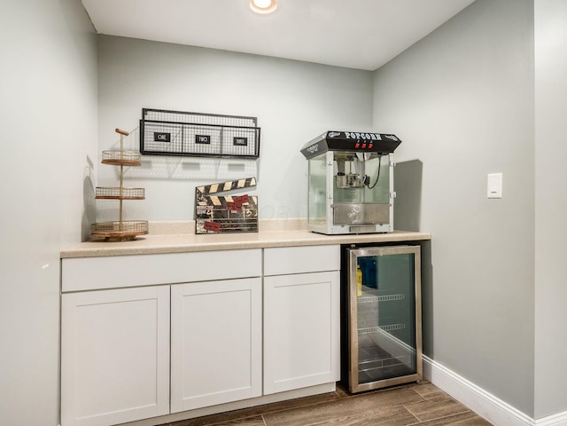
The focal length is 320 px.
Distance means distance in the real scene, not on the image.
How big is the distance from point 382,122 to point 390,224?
0.96 m

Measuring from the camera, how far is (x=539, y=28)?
1.47 meters

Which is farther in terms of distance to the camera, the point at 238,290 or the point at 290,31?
the point at 290,31

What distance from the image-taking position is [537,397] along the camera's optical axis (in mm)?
1481

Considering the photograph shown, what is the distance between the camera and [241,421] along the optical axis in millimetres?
1691

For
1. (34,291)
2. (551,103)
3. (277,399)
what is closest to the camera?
(34,291)

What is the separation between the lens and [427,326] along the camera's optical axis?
7.00 ft

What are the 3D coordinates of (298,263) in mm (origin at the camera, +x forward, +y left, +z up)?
(1836, -84, -289)

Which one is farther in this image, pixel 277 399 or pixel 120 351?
pixel 277 399

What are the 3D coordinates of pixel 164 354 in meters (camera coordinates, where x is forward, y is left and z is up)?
(1.61, 0.60, -0.71)

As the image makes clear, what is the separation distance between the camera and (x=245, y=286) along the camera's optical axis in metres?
1.74

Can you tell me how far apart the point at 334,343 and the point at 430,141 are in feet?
4.71

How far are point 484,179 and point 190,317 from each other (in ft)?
5.67

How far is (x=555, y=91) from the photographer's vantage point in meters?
1.50

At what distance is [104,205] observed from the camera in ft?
6.95

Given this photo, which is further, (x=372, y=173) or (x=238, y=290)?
(x=372, y=173)

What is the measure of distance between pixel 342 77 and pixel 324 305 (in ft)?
6.08

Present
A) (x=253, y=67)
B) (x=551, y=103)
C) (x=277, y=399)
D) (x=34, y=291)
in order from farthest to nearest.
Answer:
(x=253, y=67) → (x=277, y=399) → (x=551, y=103) → (x=34, y=291)

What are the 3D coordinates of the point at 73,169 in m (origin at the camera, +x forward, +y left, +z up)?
(1.66, 1.10, 0.23)

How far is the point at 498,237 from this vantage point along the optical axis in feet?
5.39

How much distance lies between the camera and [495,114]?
165 cm

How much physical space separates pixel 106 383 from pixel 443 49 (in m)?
2.66

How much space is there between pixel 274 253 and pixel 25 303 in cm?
109
